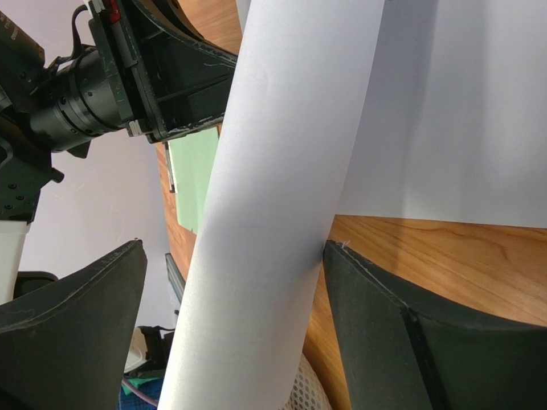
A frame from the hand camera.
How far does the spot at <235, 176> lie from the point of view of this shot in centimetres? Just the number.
13
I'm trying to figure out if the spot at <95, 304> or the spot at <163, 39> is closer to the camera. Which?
spot at <95, 304>
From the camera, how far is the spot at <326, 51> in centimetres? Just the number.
13
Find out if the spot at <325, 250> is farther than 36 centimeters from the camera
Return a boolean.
False
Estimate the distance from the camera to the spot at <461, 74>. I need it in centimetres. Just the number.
14
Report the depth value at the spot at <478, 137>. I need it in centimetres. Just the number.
14
